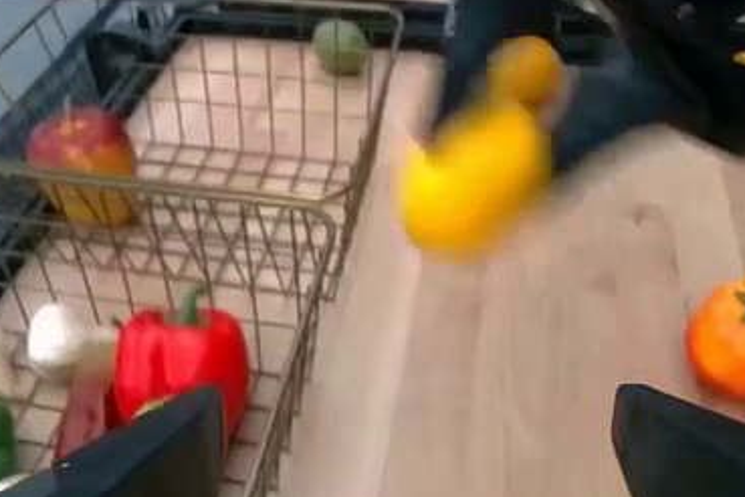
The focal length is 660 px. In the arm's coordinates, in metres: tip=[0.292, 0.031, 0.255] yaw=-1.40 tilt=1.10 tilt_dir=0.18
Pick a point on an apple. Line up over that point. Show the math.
Apple: at (81, 142)
Spot straight below the gripper: below the image
Gap right in the image ~ -0.212 m
Gap up in the image ~ 0.340 m
Image right, in the arm's axes = (cos(yaw), sin(yaw)) = (cos(-1.40), sin(-1.40)) = (0.170, -0.985)
Image up, in the arm's axes = (-sin(yaw), cos(yaw)) = (0.985, 0.170)
Move = gap right * image right + gap up * image up = -0.212 * (0.170, -0.985) + 0.340 * (0.985, 0.170) = (0.299, 0.267) m
Goal = tip + move = (0.292, 0.031) + (0.299, 0.267) = (0.591, 0.298) m
Length of the move = sqrt(0.299**2 + 0.267**2) = 0.401 m
Lined up before moving (within 0.02 m)? 0.401 >= 0.02, so no
